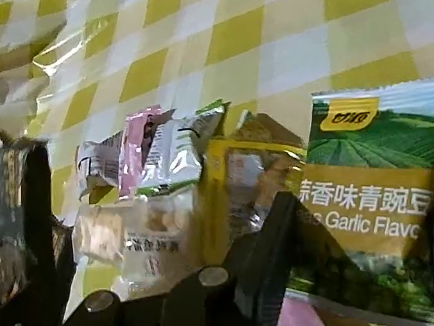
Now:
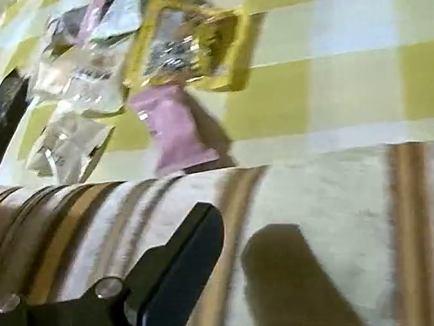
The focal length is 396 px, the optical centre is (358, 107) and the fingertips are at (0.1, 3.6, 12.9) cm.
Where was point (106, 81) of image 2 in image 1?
[174, 254]
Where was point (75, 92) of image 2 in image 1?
[136, 267]
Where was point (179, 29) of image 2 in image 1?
[260, 181]
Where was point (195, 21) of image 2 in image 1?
[280, 168]
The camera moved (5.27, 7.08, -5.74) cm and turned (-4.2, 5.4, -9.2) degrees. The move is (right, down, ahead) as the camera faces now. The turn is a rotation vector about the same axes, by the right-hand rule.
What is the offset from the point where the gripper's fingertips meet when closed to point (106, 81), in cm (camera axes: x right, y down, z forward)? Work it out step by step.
In image 1: (174, 254)
Lens distortion: too large to triangulate
Estimated depth ≈ 25.3 cm
Right of the camera ≈ -19.0 cm
Down from the camera ≈ -2.0 cm
From the fingertips = (right, down, depth) − fingertips = (-19.0, -2.0, 25.3) − (0.1, 3.6, 12.9) = (-19.1, -5.6, 12.4) cm
Is that point where the fingertips would close? no
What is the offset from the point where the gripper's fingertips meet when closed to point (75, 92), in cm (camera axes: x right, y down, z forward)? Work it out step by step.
In image 1: (136, 267)
Lens distortion: too large to triangulate
Estimated depth ≈ 25.1 cm
Right of the camera ≈ -22.1 cm
Down from the camera ≈ -1.2 cm
From the fingertips = (right, down, depth) − fingertips = (-22.1, -1.2, 25.1) − (0.1, 3.6, 12.9) = (-22.2, -4.8, 12.2) cm
Is that point where the fingertips would close? no
